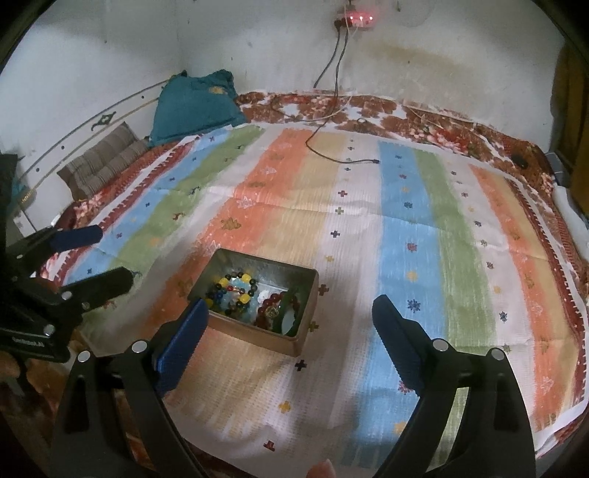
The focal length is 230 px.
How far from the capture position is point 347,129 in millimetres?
714

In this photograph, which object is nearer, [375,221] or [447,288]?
[447,288]

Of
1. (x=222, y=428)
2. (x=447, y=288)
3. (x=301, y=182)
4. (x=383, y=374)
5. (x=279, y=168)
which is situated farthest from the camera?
(x=279, y=168)

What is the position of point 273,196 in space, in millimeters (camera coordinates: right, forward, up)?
(-43, 465, 92)

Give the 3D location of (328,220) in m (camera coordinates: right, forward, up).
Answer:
(0.063, 0.411, 0.038)

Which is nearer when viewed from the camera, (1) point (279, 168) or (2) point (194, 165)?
(1) point (279, 168)

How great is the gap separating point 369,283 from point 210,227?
0.296 meters

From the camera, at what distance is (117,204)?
1.626 ft

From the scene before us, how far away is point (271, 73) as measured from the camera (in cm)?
89.7

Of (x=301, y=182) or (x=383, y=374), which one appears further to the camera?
(x=301, y=182)

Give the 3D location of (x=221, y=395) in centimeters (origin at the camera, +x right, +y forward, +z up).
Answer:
(-8.5, 20.9, -18.1)

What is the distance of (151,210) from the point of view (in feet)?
1.517

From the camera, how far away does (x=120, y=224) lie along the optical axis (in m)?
0.434

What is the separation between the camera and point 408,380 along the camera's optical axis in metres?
0.069

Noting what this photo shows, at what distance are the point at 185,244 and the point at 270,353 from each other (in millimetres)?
246

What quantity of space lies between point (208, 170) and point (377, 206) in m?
0.438

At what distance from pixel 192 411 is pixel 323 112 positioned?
96.3 centimetres

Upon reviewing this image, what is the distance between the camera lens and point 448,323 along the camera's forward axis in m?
0.258

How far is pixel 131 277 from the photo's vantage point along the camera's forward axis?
116mm

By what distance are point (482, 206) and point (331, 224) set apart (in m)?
0.422

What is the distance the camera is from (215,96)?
2.654 feet

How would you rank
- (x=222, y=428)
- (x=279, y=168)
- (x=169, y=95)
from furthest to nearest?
(x=169, y=95)
(x=279, y=168)
(x=222, y=428)

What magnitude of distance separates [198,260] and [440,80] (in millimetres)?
1132
